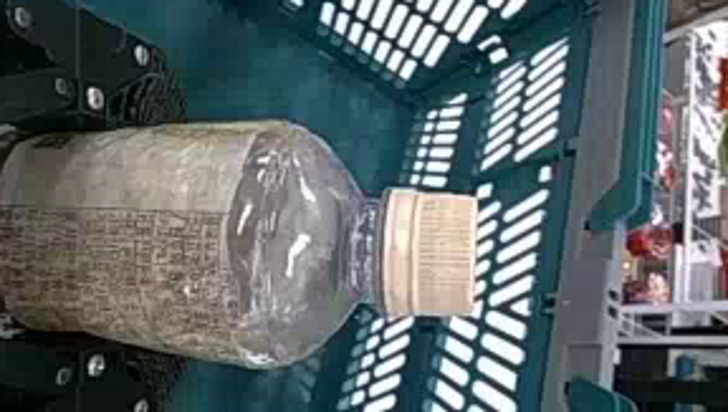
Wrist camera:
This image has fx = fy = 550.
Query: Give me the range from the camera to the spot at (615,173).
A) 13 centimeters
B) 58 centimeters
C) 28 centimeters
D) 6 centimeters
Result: C
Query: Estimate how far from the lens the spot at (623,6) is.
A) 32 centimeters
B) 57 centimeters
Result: A
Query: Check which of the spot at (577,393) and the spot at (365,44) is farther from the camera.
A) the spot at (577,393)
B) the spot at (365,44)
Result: B
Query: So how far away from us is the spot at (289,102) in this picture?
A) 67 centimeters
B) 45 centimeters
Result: B
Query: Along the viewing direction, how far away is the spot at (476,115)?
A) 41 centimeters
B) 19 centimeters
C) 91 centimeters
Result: A
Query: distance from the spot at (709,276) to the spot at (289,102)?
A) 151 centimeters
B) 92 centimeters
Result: A
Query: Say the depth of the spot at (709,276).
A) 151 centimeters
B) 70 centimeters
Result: A
